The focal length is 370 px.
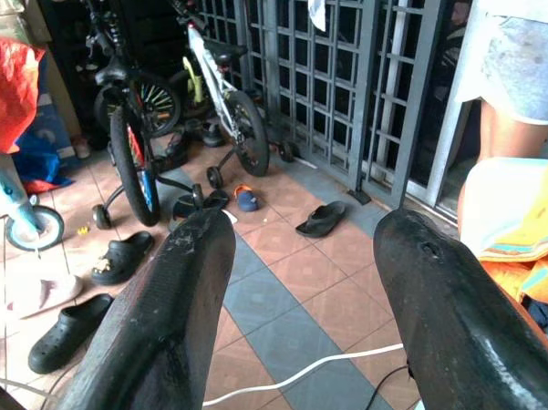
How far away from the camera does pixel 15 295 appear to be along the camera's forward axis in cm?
105.8

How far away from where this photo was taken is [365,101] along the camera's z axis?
113.6cm

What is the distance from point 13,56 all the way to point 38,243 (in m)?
0.66

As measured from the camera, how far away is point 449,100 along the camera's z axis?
1.06 meters

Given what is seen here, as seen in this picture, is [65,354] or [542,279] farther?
[65,354]

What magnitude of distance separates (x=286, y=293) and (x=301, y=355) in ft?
0.57

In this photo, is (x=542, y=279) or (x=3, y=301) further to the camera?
(x=3, y=301)

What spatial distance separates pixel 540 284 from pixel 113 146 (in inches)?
43.54

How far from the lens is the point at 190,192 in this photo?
128.7 centimetres

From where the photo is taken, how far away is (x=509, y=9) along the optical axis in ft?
2.19

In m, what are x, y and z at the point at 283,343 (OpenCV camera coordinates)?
(0.023, 0.341, 0.902)

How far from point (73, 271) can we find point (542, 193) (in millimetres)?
1178

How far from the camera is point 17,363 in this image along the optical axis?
2.988 ft

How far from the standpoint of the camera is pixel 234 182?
4.623ft

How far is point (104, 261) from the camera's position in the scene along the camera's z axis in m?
1.09

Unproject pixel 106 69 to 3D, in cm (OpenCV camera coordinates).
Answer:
(-55.0, -44.5, 120.4)

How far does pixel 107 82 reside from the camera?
3.989ft

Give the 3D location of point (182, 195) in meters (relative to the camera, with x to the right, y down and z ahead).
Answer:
(-0.324, -0.034, 1.316)

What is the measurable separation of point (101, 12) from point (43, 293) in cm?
101.3

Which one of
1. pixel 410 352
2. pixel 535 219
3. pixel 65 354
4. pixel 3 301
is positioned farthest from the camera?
pixel 3 301

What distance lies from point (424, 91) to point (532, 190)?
68.1cm

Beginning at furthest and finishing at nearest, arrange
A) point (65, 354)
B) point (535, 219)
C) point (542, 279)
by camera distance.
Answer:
point (65, 354), point (535, 219), point (542, 279)
